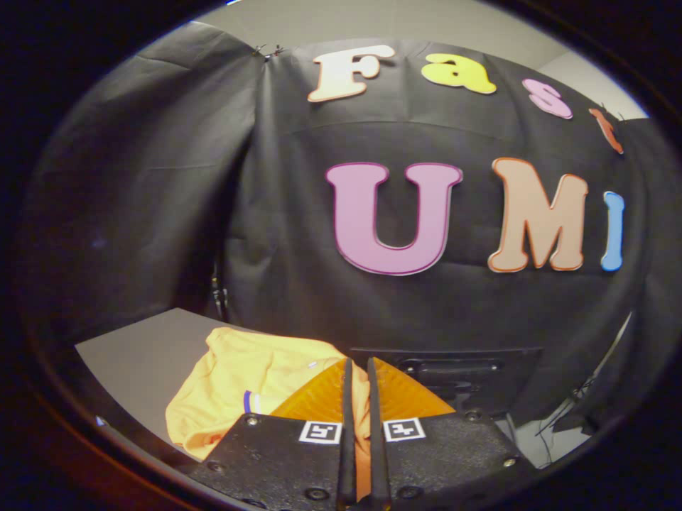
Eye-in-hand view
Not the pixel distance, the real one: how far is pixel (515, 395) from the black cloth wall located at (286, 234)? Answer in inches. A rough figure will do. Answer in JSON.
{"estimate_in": 27}
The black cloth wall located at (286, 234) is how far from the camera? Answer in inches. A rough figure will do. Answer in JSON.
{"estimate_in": 24}
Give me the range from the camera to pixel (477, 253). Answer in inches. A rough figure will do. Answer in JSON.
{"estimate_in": 18}
